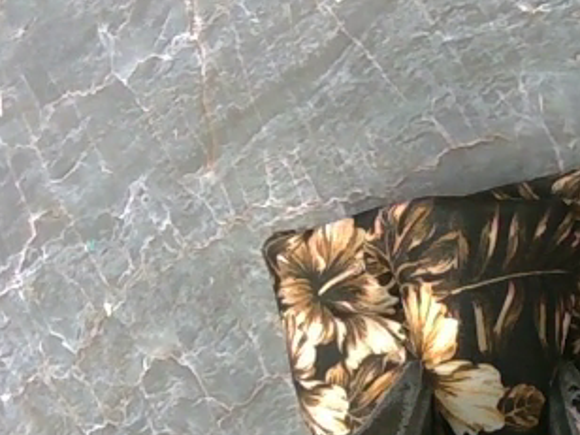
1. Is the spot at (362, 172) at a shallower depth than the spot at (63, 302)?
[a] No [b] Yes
[b]
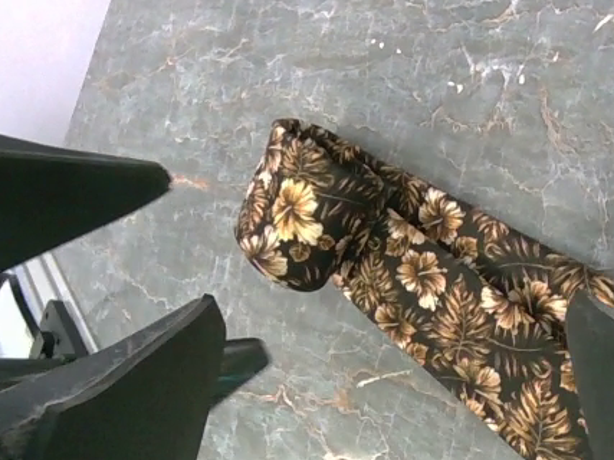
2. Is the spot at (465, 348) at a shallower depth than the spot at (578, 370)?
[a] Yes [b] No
[b]
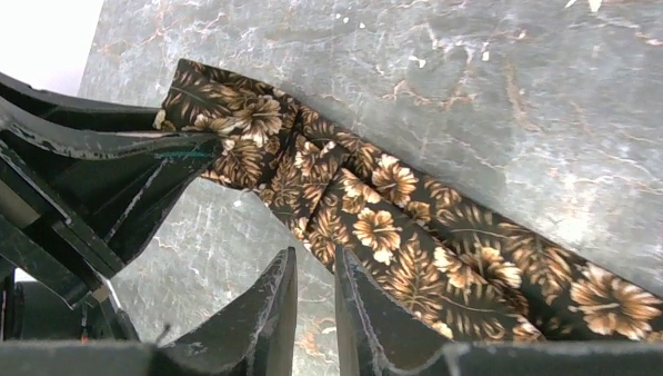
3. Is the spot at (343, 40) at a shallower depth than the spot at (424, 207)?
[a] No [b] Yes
[a]
